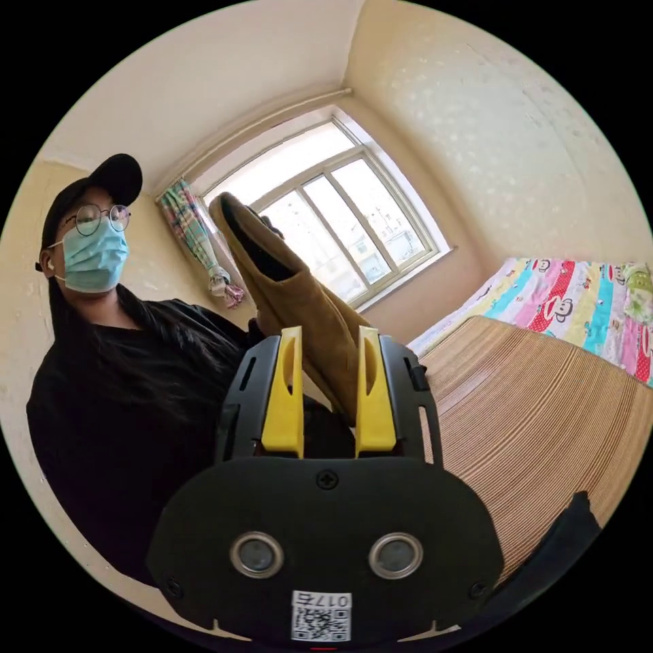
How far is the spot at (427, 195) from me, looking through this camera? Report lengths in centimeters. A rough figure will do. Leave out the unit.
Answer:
133
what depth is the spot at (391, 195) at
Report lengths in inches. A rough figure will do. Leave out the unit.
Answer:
60
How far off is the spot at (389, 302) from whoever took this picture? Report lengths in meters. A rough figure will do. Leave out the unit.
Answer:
1.49
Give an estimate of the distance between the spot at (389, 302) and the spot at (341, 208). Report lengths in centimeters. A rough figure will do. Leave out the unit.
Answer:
97
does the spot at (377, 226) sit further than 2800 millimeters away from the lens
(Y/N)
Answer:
N
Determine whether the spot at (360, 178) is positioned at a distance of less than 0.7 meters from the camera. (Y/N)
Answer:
N
